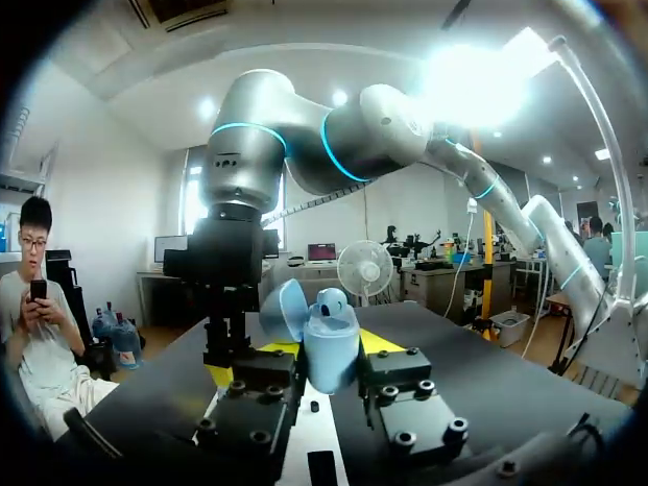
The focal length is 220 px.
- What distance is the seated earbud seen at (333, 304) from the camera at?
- Roughly 0.10 m
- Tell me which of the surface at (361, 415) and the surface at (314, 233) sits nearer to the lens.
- The surface at (361, 415)
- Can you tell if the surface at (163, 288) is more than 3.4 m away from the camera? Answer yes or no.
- No
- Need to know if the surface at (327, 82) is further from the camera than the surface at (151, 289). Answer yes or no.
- No
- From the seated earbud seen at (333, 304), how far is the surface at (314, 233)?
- Roughly 2.70 m
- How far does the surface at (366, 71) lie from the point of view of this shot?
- Roughly 1.61 m
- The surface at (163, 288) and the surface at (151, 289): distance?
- Roughly 0.18 m
